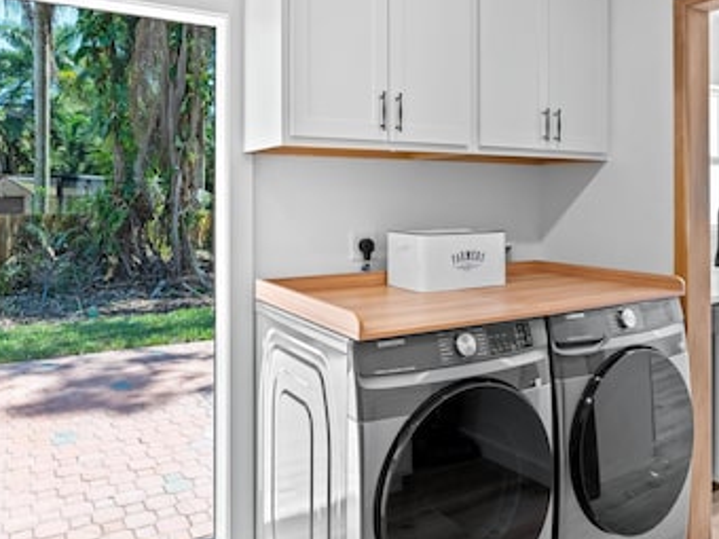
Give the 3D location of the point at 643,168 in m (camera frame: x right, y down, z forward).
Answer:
(1.19, -0.43, 2.56)

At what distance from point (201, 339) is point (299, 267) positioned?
493mm

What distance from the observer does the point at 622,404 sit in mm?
2160

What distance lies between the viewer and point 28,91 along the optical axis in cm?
202

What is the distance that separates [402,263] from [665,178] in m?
1.13

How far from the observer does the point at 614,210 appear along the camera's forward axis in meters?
2.70

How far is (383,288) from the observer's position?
2.43 metres

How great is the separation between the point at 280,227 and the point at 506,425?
1054mm

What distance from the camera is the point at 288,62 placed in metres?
1.90

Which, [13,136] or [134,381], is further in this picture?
[134,381]

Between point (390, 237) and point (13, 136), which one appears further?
point (390, 237)

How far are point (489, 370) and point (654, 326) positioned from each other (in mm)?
798

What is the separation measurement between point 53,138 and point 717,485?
3294mm

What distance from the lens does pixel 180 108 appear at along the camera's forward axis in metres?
2.31

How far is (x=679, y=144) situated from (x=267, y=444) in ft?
6.33

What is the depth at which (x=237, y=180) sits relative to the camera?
221 cm

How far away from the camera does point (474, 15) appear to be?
7.34ft

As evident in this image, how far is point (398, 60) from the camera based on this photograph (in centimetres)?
210

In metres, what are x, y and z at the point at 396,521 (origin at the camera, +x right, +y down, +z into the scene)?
(0.10, 0.66, 1.74)

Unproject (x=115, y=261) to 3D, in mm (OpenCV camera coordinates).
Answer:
(-901, -39, 2265)

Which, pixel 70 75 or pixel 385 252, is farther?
pixel 385 252
